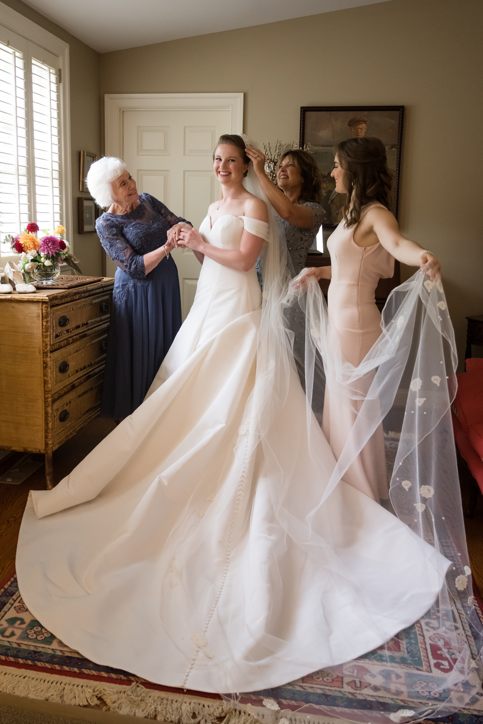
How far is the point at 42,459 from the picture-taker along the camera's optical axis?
3.36 meters

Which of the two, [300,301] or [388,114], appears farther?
[388,114]

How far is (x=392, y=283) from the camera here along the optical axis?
454 centimetres

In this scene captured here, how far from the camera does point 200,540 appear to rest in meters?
2.16

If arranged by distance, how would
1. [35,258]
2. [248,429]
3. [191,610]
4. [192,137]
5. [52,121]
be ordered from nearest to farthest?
[191,610] → [248,429] → [35,258] → [52,121] → [192,137]

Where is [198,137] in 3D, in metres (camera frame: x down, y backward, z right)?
(-1.93, -4.95, -0.37)

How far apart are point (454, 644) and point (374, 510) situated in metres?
0.57

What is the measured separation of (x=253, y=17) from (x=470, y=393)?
348cm

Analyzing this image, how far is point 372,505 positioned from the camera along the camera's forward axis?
228cm

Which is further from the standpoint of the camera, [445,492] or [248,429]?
[248,429]

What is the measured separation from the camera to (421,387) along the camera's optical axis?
201cm

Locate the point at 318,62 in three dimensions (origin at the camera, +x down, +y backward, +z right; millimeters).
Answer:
(-2448, -4711, 629)

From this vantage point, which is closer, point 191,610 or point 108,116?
point 191,610

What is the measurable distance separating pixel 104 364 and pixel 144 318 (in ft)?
1.72

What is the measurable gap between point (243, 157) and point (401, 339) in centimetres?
117

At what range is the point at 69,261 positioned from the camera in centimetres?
348

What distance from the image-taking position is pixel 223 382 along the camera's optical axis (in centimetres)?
262

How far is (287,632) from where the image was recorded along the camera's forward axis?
1.80 metres

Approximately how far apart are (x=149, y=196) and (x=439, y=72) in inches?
112

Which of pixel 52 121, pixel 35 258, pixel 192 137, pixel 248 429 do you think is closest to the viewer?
pixel 248 429

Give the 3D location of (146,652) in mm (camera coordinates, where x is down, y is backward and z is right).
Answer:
(876, -1737, -285)

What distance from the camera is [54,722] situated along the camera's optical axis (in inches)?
62.7

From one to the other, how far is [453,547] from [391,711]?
0.57m
